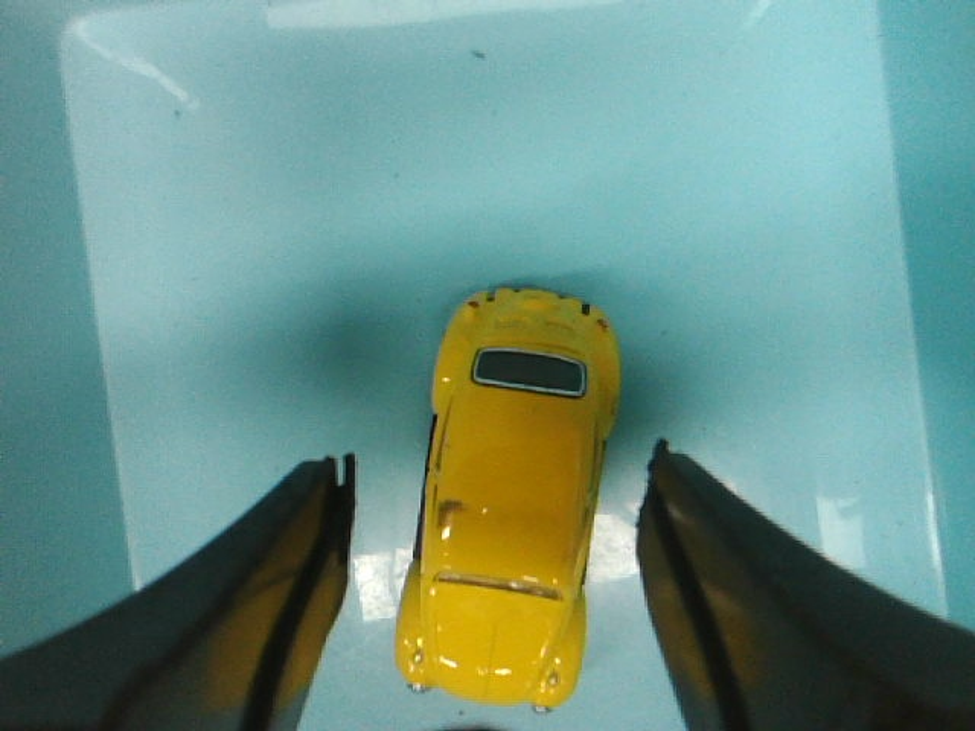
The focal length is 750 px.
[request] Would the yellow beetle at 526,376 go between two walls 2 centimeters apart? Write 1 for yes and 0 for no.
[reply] 0
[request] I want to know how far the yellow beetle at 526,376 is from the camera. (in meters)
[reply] 0.168 meters
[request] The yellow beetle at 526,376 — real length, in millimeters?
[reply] 94 millimeters
